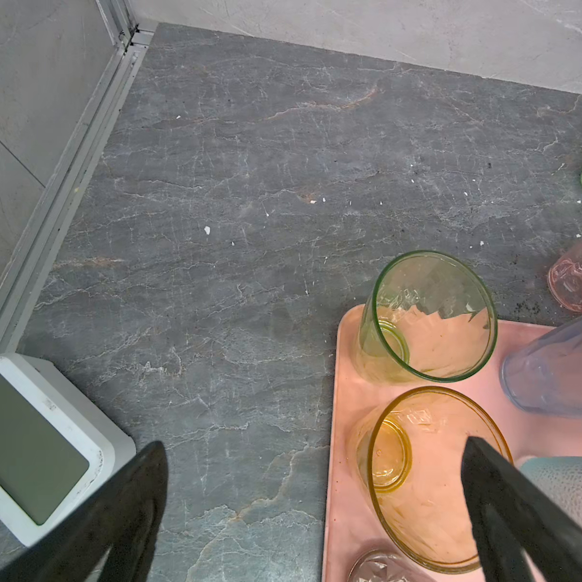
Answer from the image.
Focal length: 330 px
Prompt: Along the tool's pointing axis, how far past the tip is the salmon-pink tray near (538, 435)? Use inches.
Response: Approximately 6.3 inches.

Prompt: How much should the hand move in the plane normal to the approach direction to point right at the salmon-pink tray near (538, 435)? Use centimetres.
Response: 22.5 centimetres to the right, 19.3 centimetres down.

